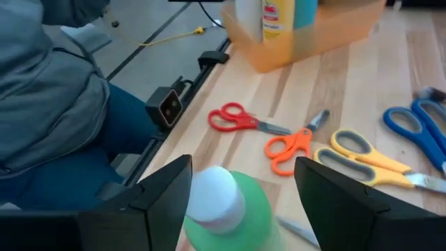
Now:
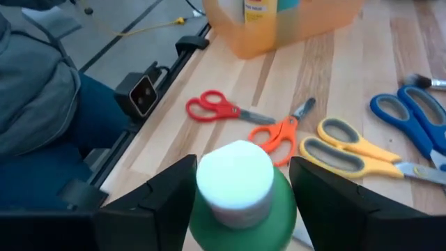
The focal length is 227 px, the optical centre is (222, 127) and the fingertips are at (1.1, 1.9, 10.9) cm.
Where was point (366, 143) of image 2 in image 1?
[378, 155]
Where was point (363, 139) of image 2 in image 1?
[375, 150]
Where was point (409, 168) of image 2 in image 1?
[420, 179]
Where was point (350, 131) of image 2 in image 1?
[362, 142]
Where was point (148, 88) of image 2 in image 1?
[174, 101]
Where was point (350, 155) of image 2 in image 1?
[361, 165]
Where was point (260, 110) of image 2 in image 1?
[277, 121]
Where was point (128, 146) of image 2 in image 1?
[156, 153]
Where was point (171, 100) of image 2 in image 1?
[194, 111]
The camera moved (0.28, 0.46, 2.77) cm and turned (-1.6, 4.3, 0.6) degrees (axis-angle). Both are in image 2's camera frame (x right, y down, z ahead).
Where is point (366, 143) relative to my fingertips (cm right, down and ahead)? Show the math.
Same point in image 1: (378, 155)
Lens distortion: small
Corrected for the turn = (378, 155) rotated by (1.6, -4.3, -0.6) degrees = (354, 146)
Shift in x = 354 − 366 = -12 px
Pixels from centre = 354 − 222 = 132 px
Depth = (focal length × move right − pixels from centre × move ahead) ÷ shift = (227 × 0.28 − 132 × 2.77) ÷ (-12) = (63.56 − 365.64) ÷ (-12) = -302.08 ÷ (-12) = 25.2 cm
Right of the camera ≈ 16.1 cm
Down from the camera ≈ 1.9 cm
From the fingertips = (right, down, depth) − fingertips = (16.1, 1.9, 25.2) − (1.1, 1.9, 10.9) = (15.0, 0.0, 14.3) cm
Between the fingers? no
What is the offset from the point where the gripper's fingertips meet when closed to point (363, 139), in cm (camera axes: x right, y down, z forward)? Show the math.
Same point in image 1: (375, 150)
Lens distortion: small
Corrected for the turn = (375, 150) rotated by (1.6, -4.3, -0.6) degrees = (351, 141)
Shift in x = 351 − 363 = -12 px
Pixels from centre = 351 − 222 = 129 px
Depth = (focal length × move right − pixels from centre × move ahead) ÷ shift = (227 × 0.28 − 129 × 2.77) ÷ (-12) = (63.56 − 357.33) ÷ (-12) = -293.77 ÷ (-12) = 24.5 cm
Right of the camera = (x − centre x) × depth ÷ focal length = (363 − 222) × 24.5 ÷ 227 = 15.2 cm
Down from the camera = (y − centre y) × depth ÷ focal length = (139 − 127) × 24.5 ÷ 227 = 1.3 cm
From the fingertips = (right, down, depth) − fingertips = (15.2, 1.3, 24.5) − (1.1, 1.9, 10.9) = (14.1, -0.6, 13.6) cm
Between the fingers? no
